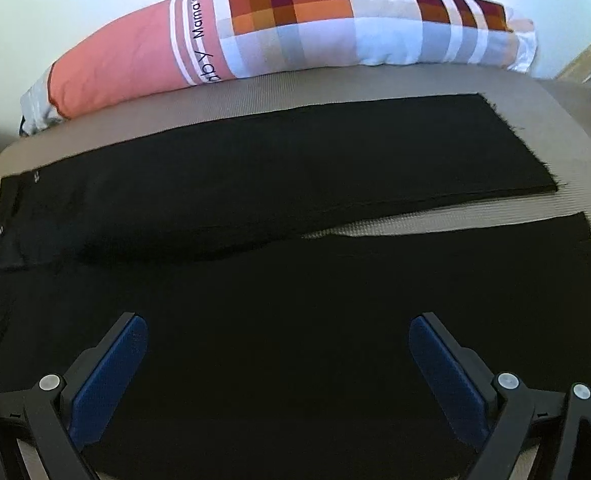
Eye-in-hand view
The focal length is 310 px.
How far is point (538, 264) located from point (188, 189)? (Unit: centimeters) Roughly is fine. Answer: 34 centimeters
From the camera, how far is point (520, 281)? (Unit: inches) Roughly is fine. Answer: 8 inches
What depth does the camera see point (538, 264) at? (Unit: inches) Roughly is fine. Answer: 8 inches
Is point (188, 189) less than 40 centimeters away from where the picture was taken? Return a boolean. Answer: true
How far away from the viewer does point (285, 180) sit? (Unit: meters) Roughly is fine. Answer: 0.29 meters
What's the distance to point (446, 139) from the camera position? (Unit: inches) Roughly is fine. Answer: 12 inches
